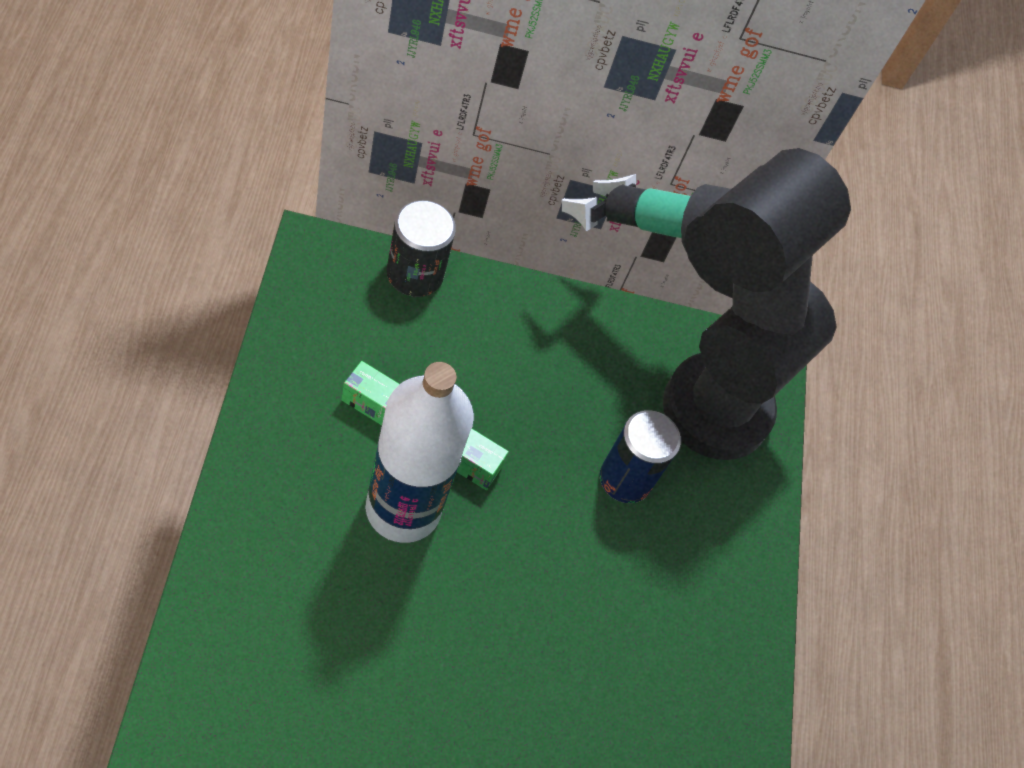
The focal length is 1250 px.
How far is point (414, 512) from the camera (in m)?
1.34
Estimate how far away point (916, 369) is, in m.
2.46
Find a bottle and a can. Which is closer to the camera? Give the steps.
Bottle: pixel (418, 454), depth ≈ 122.1 cm
Can: pixel (420, 248), depth ≈ 148.8 cm
Depths: 122.1 < 148.8
Closer to the camera: bottle
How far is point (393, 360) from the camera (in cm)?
153.0
